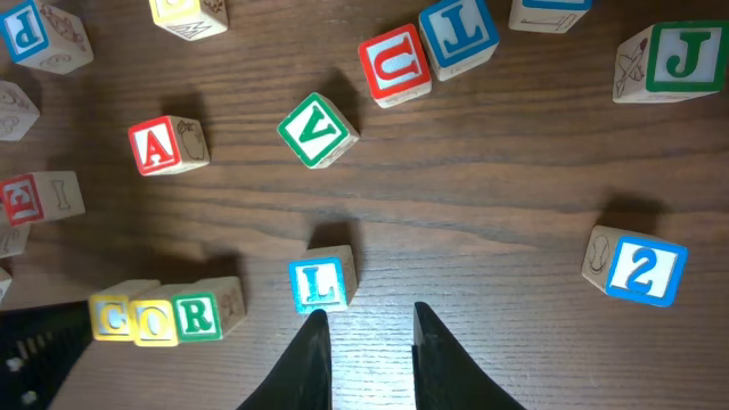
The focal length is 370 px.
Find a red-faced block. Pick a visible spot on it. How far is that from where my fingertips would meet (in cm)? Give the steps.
Where the fingertips would meet: at (360, 338), depth ≈ 9.5 cm
Red-faced block: at (165, 138), depth ≈ 21.1 cm
Forward = object depth - fingertip depth = 21.1 - 9.5 = 11.6 cm
Right of the fingertips ≈ -11.2 cm
Down from the fingertips ≈ -7.2 cm
Total distance = sqrt(forward^2 + right^2 + down^2) = sqrt(11.6^2 + (-11.2)^2 + (-7.2)^2) = 17.7 cm
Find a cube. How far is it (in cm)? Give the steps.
Pixel: (459, 32)
Edge pixels: (426, 48), (491, 20)
Apparent size = sqrt((491 - 426)^2 + (48 - 20)^2) = 71 px
True size ≈ 3.2 cm
Distance from the camera = focal length * true size / apparent size = 370 * 3.2 / 71 = 16.7 cm
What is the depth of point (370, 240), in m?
0.226
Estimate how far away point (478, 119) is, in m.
0.207
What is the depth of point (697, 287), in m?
0.195
